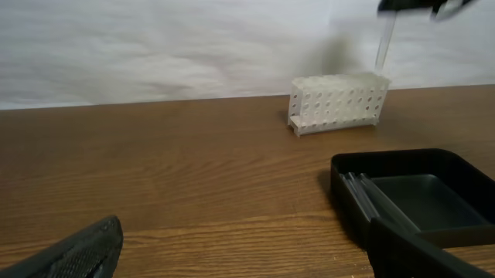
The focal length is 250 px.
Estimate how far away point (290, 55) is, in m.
0.593
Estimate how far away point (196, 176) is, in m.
0.380
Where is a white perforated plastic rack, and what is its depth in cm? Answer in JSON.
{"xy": [336, 100], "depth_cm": 46.0}
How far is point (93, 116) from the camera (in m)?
0.550
